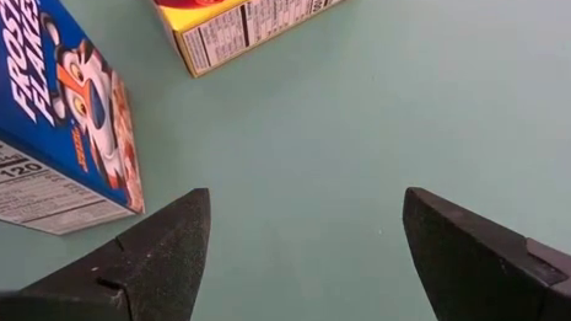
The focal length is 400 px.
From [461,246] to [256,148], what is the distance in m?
0.13

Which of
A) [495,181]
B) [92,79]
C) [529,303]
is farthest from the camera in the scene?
[495,181]

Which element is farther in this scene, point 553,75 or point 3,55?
point 553,75

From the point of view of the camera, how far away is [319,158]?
19.6 centimetres

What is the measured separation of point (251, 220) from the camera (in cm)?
18.6

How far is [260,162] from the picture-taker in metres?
0.20

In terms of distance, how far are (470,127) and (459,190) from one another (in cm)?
3.4

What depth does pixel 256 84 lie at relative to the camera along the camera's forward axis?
0.21 m

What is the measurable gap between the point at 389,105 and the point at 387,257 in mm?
77

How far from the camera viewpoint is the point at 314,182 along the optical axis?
0.19m

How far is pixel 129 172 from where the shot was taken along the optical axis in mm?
178

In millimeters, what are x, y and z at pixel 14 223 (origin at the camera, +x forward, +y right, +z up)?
(143, -99, -23)

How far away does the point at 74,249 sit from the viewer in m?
0.18

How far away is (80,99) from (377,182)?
0.435ft

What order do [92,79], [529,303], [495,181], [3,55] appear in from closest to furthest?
[529,303] → [3,55] → [92,79] → [495,181]

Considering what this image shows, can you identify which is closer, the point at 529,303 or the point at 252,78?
the point at 529,303

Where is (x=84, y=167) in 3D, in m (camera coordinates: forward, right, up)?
(0.131, -0.067, -0.002)

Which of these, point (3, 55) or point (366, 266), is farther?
point (366, 266)

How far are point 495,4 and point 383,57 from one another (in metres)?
0.08

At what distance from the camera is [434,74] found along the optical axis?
0.699 ft

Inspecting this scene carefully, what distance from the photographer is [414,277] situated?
0.18 meters

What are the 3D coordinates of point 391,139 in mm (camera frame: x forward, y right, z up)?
(200, 53, 11)

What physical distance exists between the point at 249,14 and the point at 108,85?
2.87 inches
